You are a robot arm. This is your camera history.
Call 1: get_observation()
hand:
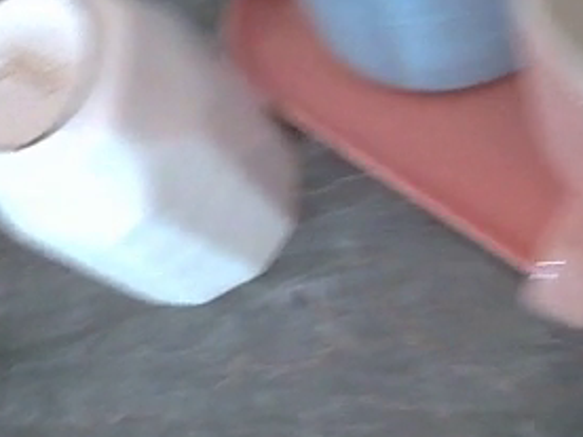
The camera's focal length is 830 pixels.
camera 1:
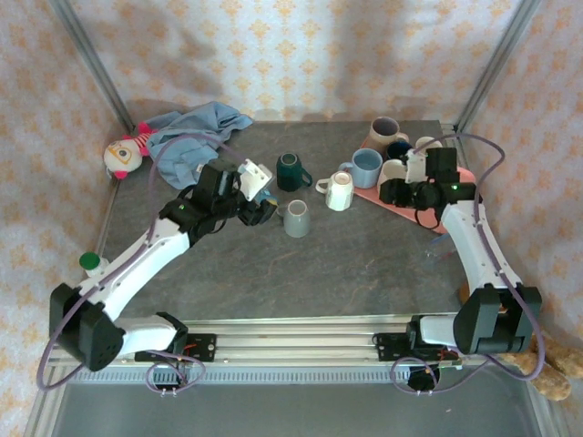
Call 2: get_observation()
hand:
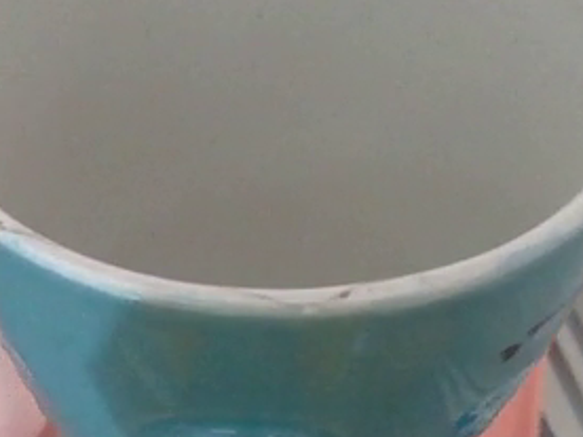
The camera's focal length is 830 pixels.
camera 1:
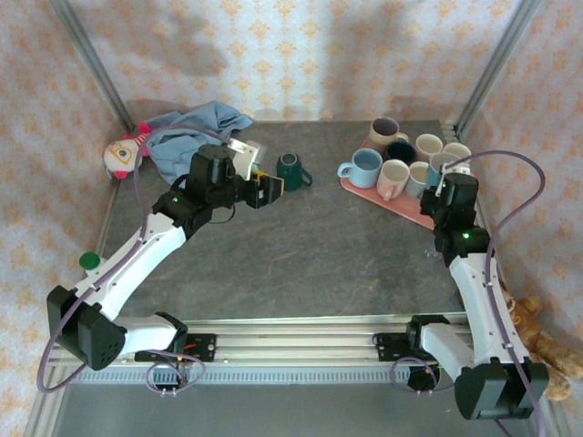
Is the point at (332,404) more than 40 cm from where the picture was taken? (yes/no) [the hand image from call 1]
No
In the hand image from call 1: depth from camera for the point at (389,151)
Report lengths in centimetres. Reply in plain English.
That's 28.7 cm.
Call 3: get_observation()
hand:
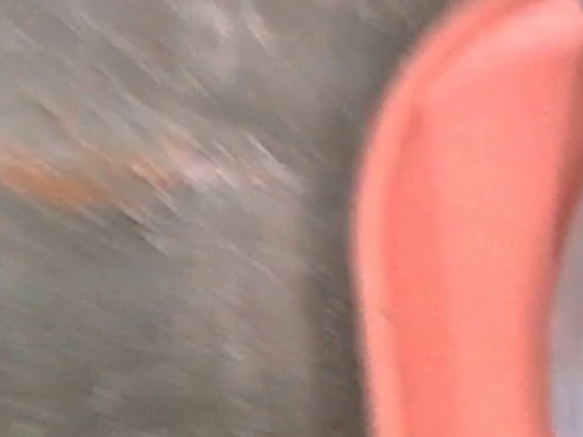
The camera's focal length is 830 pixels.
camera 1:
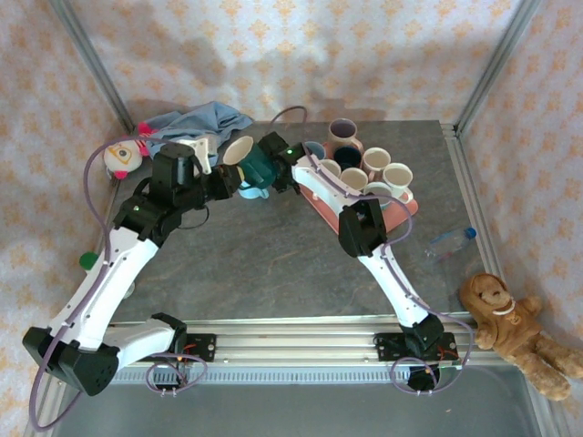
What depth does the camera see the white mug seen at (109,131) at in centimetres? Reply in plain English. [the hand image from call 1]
Roughly 20.1 cm from the viewpoint.
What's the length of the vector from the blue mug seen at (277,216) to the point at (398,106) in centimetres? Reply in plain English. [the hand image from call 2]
Looks like 2.8 cm.
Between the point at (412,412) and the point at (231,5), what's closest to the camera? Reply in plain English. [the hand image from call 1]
The point at (412,412) is closer to the camera.
